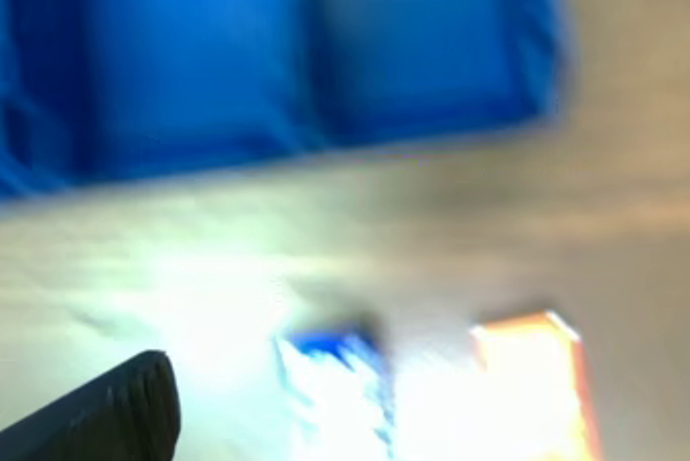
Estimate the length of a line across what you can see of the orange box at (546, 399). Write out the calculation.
Real size ≈ 4.6 cm
Opposite edges: (491, 414), (589, 388)
Apparent size = √((589 - 491)² + (414 - 388)²) = 101 px
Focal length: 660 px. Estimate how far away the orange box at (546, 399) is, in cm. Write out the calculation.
Distance from the camera = focal length × real size / apparent size = 660 × 4.6 / 101 = 30.1 cm
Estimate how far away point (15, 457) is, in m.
0.069
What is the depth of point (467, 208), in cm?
30.0
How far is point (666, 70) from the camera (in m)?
0.318
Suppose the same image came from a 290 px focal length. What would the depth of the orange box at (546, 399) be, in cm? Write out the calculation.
Distance from the camera = focal length × real size / apparent size = 290 × 4.6 / 101 = 13.2 cm
